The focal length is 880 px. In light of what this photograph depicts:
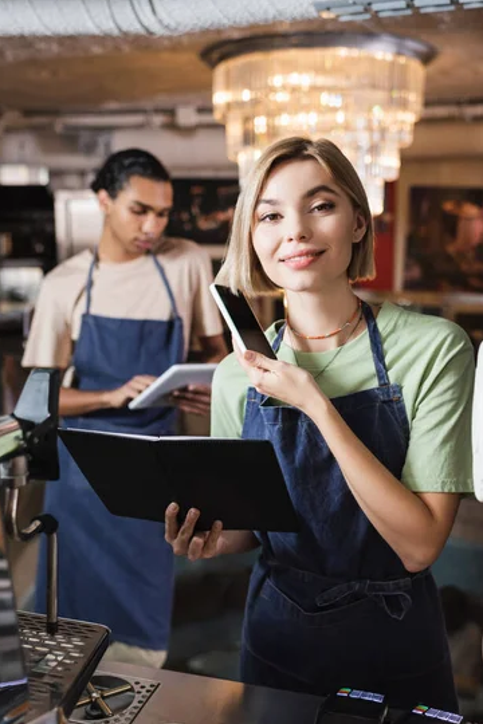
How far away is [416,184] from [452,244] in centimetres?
44

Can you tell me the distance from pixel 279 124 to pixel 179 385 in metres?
2.33

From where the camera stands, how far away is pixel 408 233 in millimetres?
5253

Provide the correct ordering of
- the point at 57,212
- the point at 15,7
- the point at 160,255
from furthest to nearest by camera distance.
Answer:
the point at 57,212 > the point at 160,255 > the point at 15,7

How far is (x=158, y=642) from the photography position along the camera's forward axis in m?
3.02

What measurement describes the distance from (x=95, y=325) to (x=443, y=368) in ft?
5.35

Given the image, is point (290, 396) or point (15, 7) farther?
point (15, 7)

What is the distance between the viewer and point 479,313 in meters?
5.30

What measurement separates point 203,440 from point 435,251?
405 centimetres

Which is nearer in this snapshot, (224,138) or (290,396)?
(290,396)

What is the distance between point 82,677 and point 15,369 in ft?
7.91

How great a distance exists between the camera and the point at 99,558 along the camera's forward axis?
2.98 metres

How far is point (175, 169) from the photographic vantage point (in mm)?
3706

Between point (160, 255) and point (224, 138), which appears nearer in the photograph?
point (160, 255)

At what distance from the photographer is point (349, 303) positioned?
1.73m

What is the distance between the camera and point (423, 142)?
4.85 metres

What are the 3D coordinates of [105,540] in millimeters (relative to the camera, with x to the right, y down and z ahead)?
(-457, 601, 2972)

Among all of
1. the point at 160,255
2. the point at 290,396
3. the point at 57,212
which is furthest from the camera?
the point at 57,212

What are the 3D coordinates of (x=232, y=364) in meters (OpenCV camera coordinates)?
(-0.02, 0.00, 1.80)

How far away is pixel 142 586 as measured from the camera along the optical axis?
3.00m

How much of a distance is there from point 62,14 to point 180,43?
5.91 feet

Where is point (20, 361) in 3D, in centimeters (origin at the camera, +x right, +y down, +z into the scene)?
(-87, 0, 349)

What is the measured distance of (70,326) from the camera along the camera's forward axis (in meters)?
3.00
